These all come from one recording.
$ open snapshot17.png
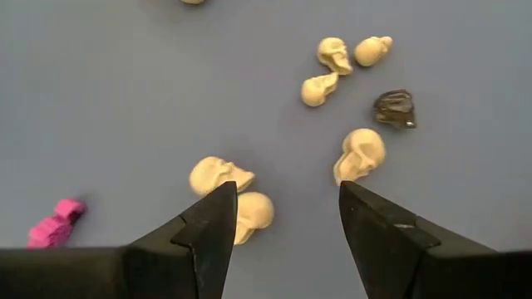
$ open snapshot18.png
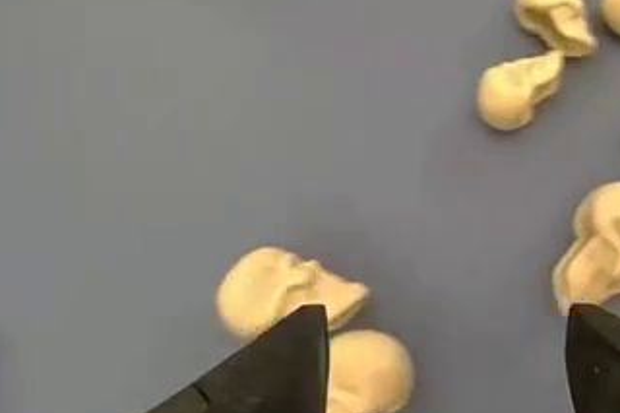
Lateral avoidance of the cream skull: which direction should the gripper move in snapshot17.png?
left
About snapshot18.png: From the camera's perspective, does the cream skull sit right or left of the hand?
right
